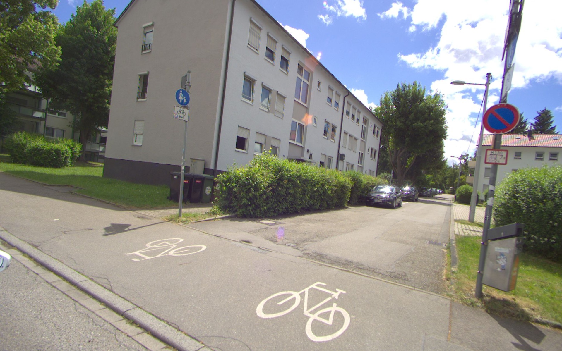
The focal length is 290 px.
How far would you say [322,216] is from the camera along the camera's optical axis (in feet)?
37.0

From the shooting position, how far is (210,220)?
7.75 meters

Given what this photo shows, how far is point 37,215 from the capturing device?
247 inches

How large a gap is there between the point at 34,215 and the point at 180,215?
9.80 ft

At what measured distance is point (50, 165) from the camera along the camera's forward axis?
1943 centimetres

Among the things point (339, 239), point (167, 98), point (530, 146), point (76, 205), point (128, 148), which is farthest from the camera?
point (530, 146)

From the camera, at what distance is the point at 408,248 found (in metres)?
6.81

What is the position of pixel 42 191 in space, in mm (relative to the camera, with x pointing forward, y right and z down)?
(9459, -7847, 261)

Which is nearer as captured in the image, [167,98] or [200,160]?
[200,160]

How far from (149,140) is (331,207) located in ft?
34.3

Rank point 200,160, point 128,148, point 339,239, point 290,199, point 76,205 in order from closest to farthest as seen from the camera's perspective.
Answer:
point 339,239, point 76,205, point 290,199, point 200,160, point 128,148

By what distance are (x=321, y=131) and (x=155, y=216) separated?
16748mm

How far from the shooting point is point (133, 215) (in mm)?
7418

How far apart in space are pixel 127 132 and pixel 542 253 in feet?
61.5

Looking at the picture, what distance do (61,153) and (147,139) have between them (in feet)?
28.1

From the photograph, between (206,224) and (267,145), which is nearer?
(206,224)

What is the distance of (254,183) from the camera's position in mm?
9003

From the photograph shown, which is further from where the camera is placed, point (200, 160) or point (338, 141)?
point (338, 141)

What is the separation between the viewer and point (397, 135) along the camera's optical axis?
3826 centimetres

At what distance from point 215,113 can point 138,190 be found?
4.62 m

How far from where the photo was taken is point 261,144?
16330 mm

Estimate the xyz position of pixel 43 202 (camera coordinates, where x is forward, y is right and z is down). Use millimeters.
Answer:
(7746, -6407, 486)

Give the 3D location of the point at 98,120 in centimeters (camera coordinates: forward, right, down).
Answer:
(2858, -1821, -602)
